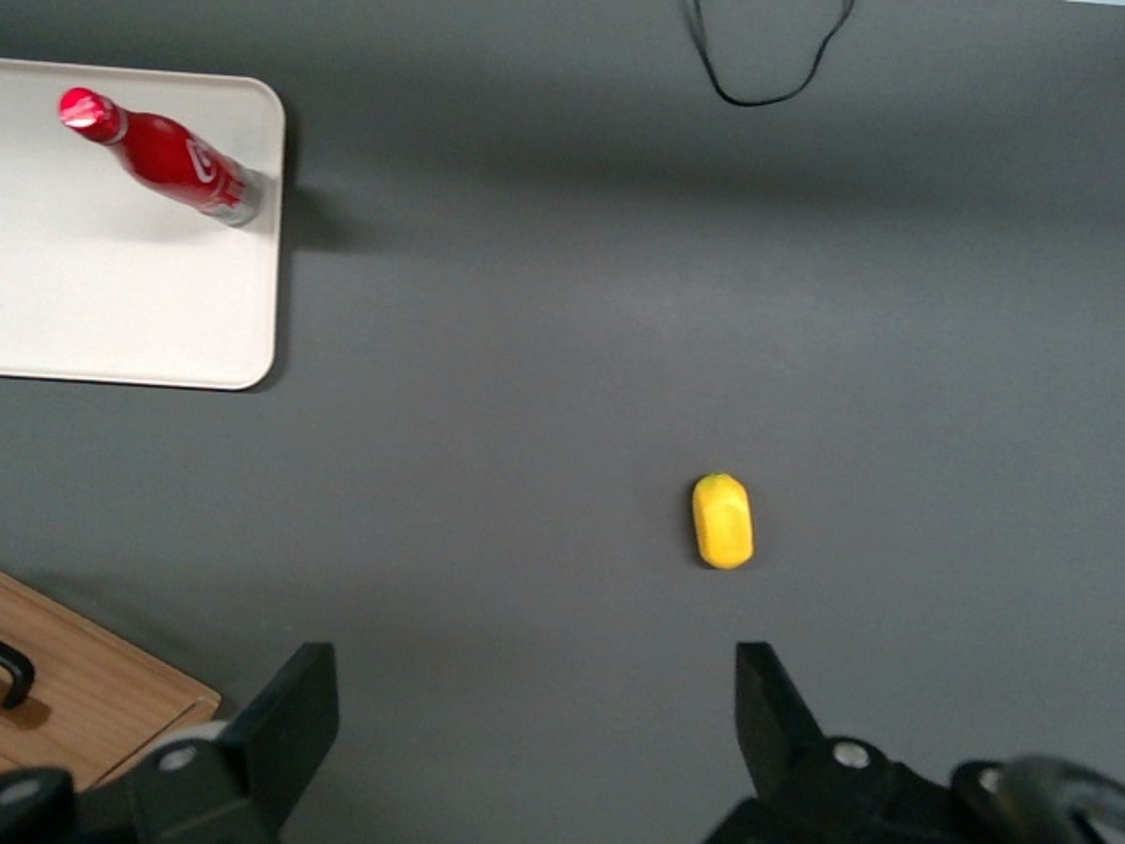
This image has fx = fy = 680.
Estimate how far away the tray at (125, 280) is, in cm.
59.2
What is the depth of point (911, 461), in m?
0.612
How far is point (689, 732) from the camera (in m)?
0.619
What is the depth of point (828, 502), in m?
0.612
